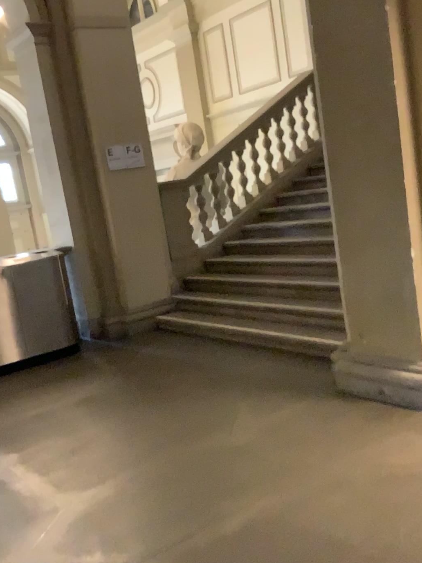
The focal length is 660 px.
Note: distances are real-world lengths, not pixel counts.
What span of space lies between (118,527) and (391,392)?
1785 mm

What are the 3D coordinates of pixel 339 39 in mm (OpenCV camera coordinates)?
(718, -1347, 3682)

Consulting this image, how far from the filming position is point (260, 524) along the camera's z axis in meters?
2.69

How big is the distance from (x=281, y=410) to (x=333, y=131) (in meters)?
1.69

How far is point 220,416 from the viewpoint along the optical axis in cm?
402

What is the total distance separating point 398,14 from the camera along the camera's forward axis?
3464 millimetres

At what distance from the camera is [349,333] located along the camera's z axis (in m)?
4.12

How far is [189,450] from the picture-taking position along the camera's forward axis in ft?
11.7

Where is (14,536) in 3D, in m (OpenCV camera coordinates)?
(-0.88, 1.14, 2.92)

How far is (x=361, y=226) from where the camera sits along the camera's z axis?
3846mm

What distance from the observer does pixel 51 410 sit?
4.62 m

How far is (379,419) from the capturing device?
11.9 ft

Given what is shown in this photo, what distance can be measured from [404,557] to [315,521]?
0.43m

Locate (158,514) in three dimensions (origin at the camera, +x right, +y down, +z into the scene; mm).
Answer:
(-232, 1040, 2909)

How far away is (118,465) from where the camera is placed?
3.52 metres
